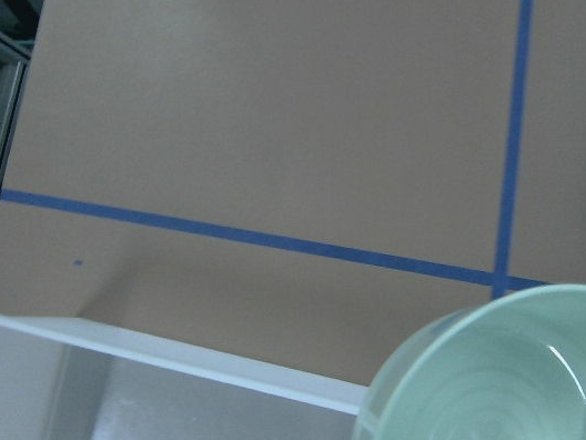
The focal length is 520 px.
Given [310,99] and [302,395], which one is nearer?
[302,395]

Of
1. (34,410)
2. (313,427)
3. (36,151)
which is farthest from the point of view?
(36,151)

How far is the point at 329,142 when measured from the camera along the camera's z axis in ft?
1.31

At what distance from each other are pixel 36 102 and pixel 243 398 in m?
0.29

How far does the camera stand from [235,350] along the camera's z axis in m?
0.39

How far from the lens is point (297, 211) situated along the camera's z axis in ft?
1.30

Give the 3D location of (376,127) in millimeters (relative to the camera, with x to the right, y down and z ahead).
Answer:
(65, -72, 396)

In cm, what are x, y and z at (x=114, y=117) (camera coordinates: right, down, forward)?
(-14.5, -8.4, 42.7)

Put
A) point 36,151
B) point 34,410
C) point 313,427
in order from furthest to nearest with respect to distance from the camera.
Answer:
point 36,151 → point 34,410 → point 313,427

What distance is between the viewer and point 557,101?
378mm

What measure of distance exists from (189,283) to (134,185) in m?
0.09

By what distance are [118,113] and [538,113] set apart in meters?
0.33

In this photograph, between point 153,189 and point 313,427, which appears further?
point 153,189

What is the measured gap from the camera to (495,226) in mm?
375

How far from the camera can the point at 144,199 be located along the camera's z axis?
0.41 metres

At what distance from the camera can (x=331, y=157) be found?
398 millimetres

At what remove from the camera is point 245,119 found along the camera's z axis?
41.1cm

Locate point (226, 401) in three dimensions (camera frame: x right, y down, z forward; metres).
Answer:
(-0.048, 0.134, 0.387)

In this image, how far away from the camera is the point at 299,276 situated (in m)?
0.39

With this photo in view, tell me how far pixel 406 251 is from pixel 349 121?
4.32 inches

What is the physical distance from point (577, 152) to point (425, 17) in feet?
0.51

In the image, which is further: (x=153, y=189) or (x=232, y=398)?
(x=153, y=189)

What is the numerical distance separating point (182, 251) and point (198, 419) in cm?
12.5
